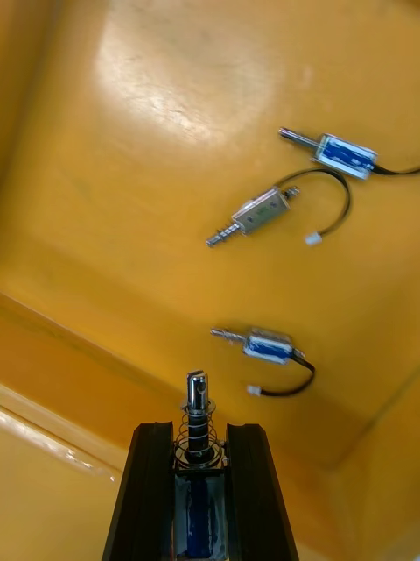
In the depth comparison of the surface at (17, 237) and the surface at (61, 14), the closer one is the surface at (61, 14).
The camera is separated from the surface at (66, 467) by 0.266 m.
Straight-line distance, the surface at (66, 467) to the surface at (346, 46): 0.340 m.
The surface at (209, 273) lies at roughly 0.226 m from the camera.
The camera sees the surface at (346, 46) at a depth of 0.182 m.
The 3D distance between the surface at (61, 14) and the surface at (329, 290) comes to 0.228 m.
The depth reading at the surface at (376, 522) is 0.199 m.
